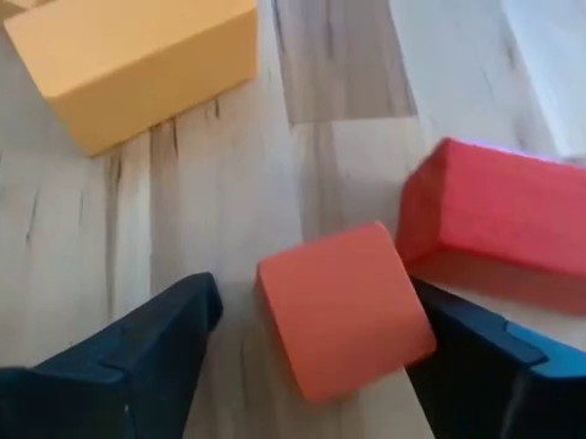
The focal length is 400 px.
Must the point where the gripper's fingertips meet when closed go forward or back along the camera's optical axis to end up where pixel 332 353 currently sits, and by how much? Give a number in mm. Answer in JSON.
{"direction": "back", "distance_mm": 34}

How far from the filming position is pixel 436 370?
0.272 feet

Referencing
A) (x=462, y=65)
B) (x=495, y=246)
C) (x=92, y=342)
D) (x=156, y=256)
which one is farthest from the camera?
(x=462, y=65)

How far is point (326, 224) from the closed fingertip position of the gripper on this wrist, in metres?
0.020

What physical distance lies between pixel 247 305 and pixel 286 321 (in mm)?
34

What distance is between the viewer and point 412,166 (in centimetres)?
12.7

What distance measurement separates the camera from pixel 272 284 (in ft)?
0.260

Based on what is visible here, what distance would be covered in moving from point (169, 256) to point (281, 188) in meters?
0.039

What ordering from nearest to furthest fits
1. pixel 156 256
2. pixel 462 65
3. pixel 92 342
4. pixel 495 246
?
pixel 92 342, pixel 495 246, pixel 156 256, pixel 462 65

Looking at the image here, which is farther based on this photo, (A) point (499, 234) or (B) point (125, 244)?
(B) point (125, 244)

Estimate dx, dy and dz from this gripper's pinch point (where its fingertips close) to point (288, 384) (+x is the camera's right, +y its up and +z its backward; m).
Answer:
(-0.005, -0.024, 0.006)

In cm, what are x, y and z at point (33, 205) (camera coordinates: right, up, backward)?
(-7.6, 0.4, -11.1)

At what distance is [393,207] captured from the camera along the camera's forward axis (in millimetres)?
122

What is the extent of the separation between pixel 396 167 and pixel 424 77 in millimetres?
37

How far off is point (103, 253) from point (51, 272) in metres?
0.015

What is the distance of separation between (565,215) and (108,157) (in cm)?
12.2

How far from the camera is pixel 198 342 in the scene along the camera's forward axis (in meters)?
0.093

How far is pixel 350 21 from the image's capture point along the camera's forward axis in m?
0.144

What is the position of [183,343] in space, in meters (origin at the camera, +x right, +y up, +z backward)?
(-0.023, -0.026, -0.081)

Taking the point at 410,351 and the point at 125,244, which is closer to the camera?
the point at 410,351

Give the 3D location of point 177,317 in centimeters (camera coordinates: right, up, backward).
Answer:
(-2.3, -2.0, -7.8)

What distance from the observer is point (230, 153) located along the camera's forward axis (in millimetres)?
123

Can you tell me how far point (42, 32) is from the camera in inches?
3.77

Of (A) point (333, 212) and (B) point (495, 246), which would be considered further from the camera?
(A) point (333, 212)

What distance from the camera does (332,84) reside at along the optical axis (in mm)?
134

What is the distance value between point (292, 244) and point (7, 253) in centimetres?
8.0

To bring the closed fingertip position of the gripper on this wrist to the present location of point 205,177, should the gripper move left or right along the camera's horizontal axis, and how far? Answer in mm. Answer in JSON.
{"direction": "left", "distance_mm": 30}
